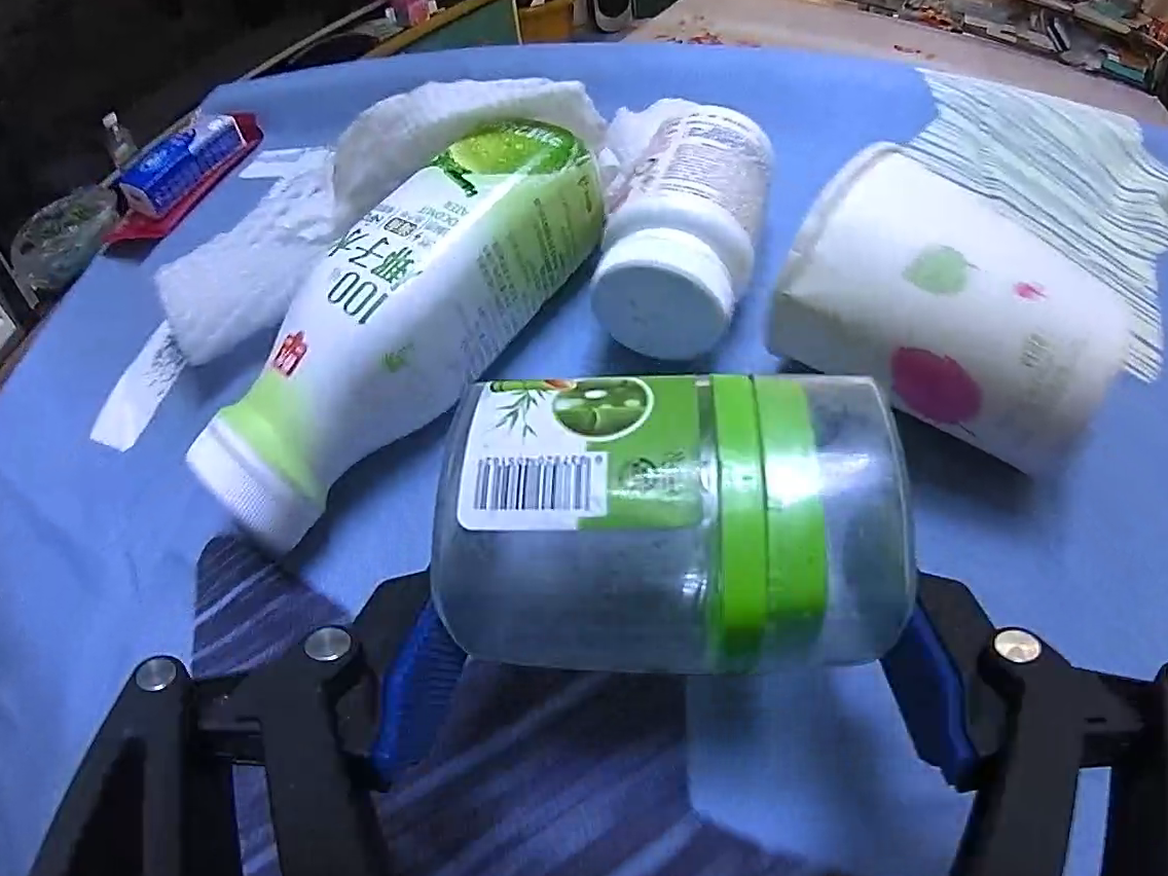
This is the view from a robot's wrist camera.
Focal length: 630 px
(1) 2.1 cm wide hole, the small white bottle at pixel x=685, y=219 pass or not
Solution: no
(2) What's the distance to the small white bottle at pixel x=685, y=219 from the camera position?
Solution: Around 17.6 cm.
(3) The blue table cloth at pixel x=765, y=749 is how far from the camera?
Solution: I'd estimate 12.2 cm.
